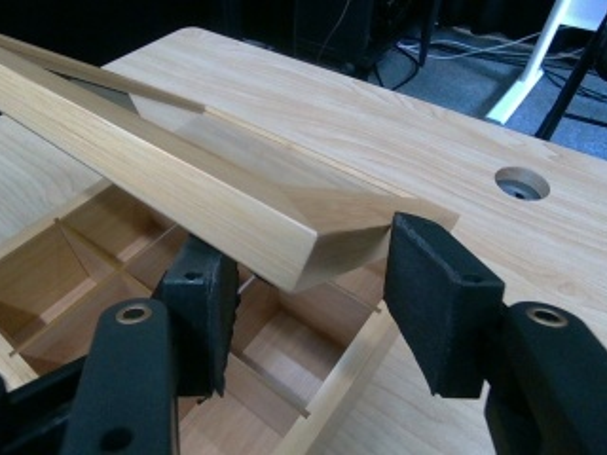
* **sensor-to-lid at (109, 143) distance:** 9.0cm
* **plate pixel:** Not in the image
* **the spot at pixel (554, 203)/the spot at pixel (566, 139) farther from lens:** The spot at pixel (566, 139)
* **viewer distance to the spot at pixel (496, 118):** 150.9cm
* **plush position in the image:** No plush visible
